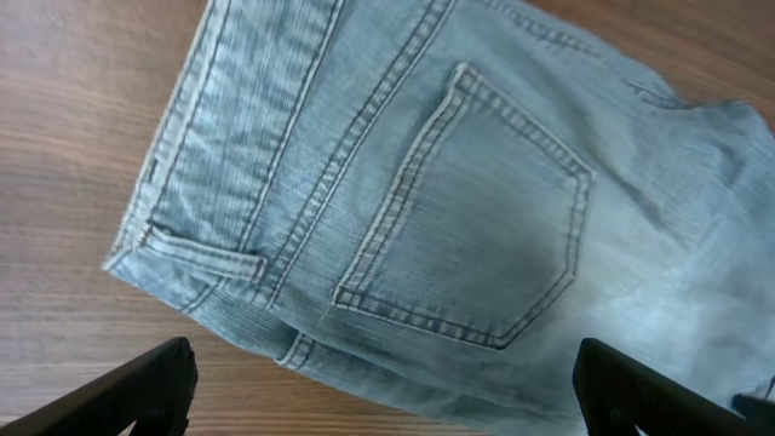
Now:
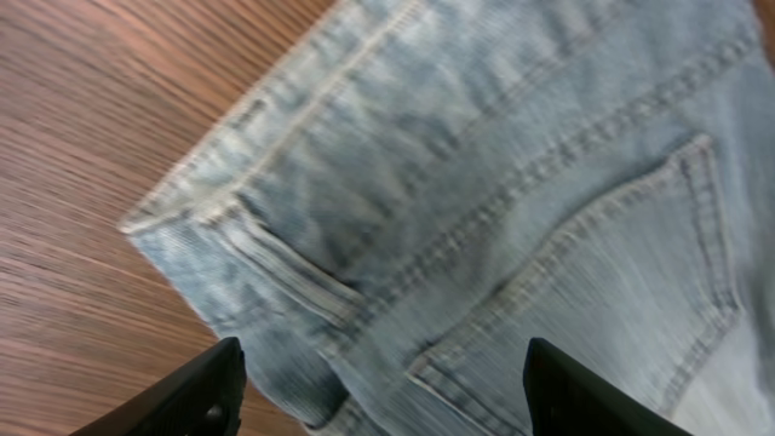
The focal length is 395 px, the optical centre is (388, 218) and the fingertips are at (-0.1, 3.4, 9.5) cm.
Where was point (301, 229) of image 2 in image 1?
[198, 228]
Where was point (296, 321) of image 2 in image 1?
[229, 288]
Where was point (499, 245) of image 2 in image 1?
[357, 192]
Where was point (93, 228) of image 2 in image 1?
[91, 276]
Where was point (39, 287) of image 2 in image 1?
[73, 324]
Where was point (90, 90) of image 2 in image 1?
[53, 192]
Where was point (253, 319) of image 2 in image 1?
[206, 297]
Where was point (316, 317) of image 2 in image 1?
[240, 281]
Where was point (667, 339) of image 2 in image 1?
[545, 216]
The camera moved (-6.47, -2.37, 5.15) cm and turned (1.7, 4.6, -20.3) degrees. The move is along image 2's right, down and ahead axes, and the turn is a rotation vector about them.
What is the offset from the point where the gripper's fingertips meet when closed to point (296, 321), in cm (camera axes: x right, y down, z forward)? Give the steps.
Match in image 1: (229, 288)
Lens distortion: small
Corrected for the turn = (229, 288) rotated by (-1.7, -4.6, 20.3) degrees = (173, 235)
Disparity in x = 173 − 296 = -123 px
Pixels from centre = 173 − 388 = -215 px
Depth = (focal length × move right − pixels from centre × move ahead) / disparity = (395 × (-6.47) − (-215) × 5.15) / (-123) = (-2555.65 − (-1107.25)) / (-123) = -1448.4 / (-123) = 11.8 cm
Right of the camera = (x − centre x) × depth / focal length = (296 − 388) × 11.8 / 395 = -2.7 cm
Down from the camera = (y − centre y) × depth / focal length = (321 − 218) × 11.8 / 395 = 3.1 cm
Offset = (right, down, depth) − fingertips = (-2.7, 3.1, 11.8) − (-0.1, 3.4, 9.5) = (-2.6, -0.3, 2.3) cm
Between the fingers? no
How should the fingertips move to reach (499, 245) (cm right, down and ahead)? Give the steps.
Match in image 1: (357, 192)
Lens distortion: small
Corrected for the turn = (357, 192) rotated by (-1.7, -4.6, 20.3) degrees = (335, 189)
Disparity in x = 335 − 499 = -164 px
Pixels from centre = 335 − 388 = -53 px
Depth = (focal length × move right − pixels from centre × move ahead) / disparity = (395 × (-6.47) − (-53) × 5.15) / (-164) = (-2555.65 − (-272.95)) / (-164) = -2282.7 / (-164) = 13.9 cm
Right of the camera = (x − centre x) × depth / focal length = (499 − 388) × 13.9 / 395 = 3.9 cm
Down from the camera = (y − centre y) × depth / focal length = (245 − 218) × 13.9 / 395 = 1.0 cm
Offset = (right, down, depth) − fingertips = (3.9, 1.0, 13.9) − (-0.1, 3.4, 9.5) = (4.0, -2.4, 4.4) cm
Between the fingers? no
